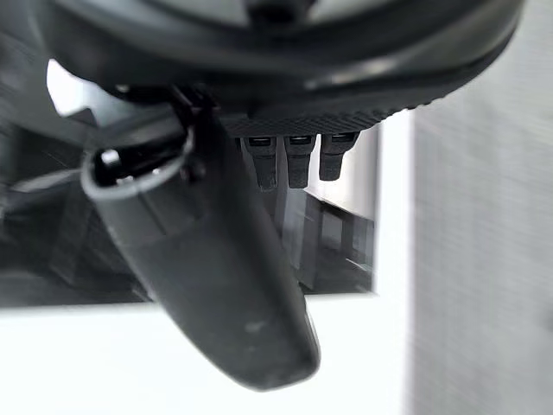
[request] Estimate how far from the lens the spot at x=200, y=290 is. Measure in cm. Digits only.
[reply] 6.5
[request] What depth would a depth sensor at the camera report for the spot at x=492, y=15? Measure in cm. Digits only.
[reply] 4.1
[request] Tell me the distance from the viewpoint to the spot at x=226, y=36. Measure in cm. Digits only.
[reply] 4.4
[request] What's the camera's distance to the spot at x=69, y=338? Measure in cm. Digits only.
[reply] 18.4
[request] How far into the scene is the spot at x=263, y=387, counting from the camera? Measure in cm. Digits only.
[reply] 9.7
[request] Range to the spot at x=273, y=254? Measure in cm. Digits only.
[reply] 7.1
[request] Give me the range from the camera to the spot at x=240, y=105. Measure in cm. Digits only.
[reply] 6.0
